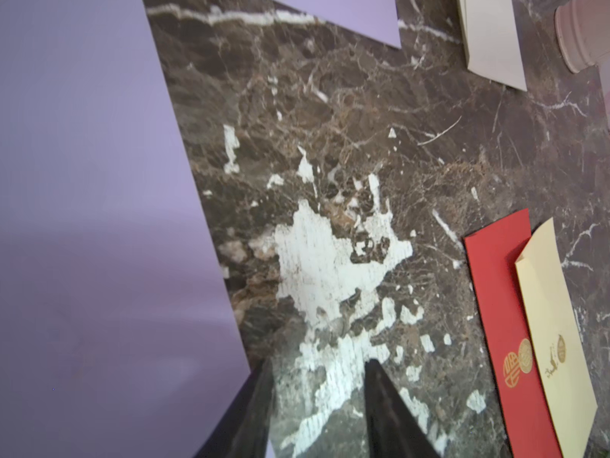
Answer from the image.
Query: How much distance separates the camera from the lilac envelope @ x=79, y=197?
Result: 3.5 in
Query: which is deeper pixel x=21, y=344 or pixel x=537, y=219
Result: pixel x=537, y=219
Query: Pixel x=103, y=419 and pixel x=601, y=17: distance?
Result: 22.8 in
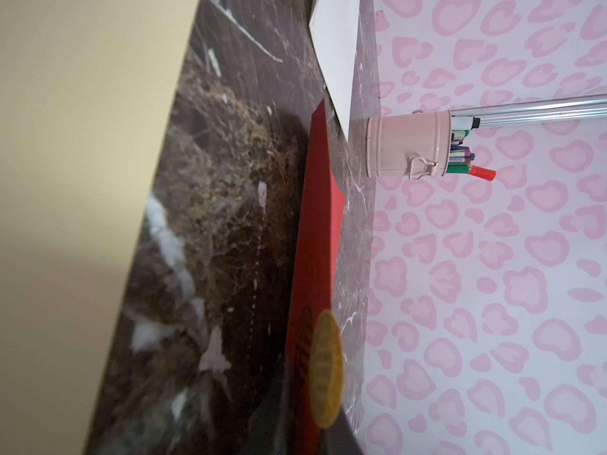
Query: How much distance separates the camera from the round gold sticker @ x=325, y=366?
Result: 2.7 in
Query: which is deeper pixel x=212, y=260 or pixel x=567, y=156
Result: pixel x=567, y=156
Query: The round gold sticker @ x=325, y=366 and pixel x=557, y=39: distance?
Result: 26.6 in
